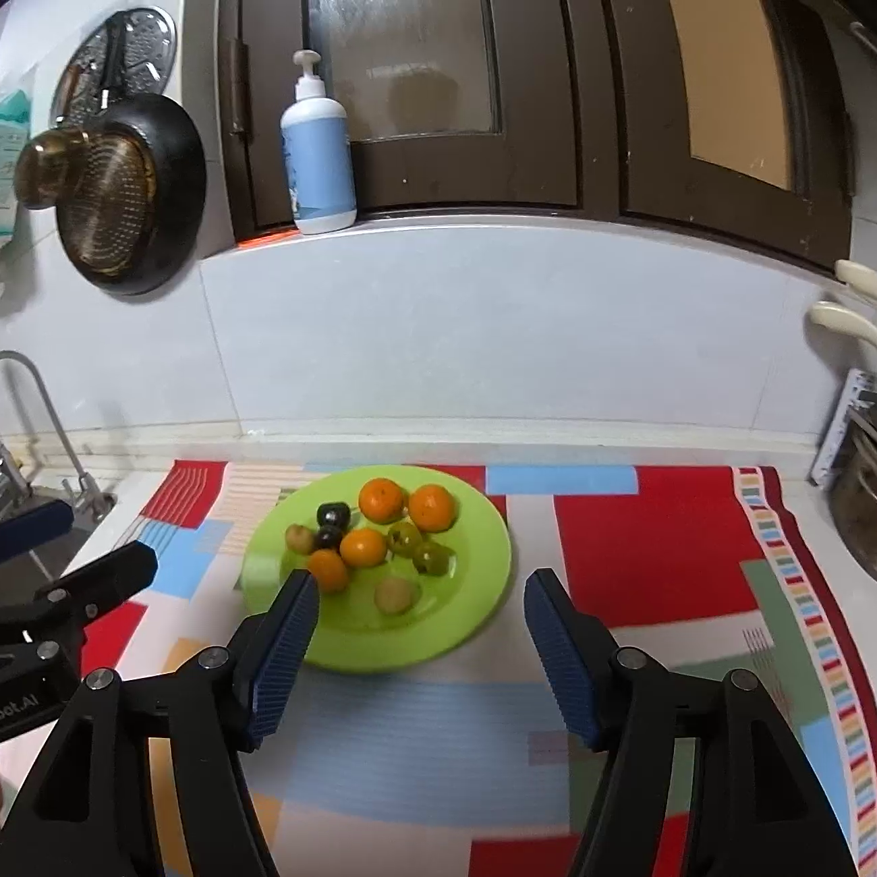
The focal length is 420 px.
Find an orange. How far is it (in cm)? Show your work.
Location: (432, 510)
Endpoints: (408, 508), (455, 508)
Size in pixels = 455 - 408 = 47 px
True size: about 3.9 cm
Depth = focal length * true size / size in pixels = 420 * 3.9 / 47 = 34.9 cm
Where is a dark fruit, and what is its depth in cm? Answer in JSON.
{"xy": [331, 513], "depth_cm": 35.2}
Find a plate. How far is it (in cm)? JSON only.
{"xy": [357, 637], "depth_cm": 27.0}
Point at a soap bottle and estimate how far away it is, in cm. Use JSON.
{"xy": [316, 123], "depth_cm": 25.4}
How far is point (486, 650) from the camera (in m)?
0.27
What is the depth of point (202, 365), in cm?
40.2
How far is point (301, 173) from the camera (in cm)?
28.5
